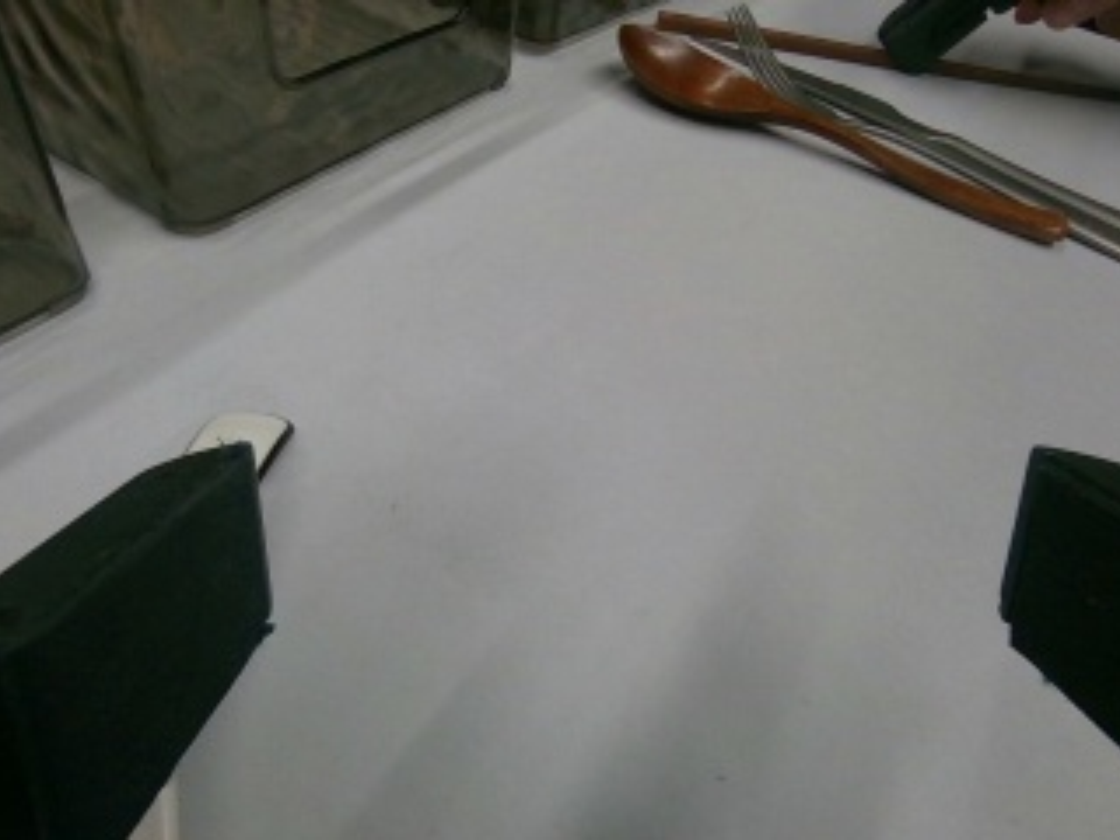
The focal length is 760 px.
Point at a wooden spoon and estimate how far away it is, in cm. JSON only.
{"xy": [694, 82], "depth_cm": 28.9}
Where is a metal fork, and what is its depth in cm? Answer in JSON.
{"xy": [1090, 229], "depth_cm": 28.0}
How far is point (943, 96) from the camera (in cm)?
35.3
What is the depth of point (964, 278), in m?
0.25
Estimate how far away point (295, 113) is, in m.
0.21
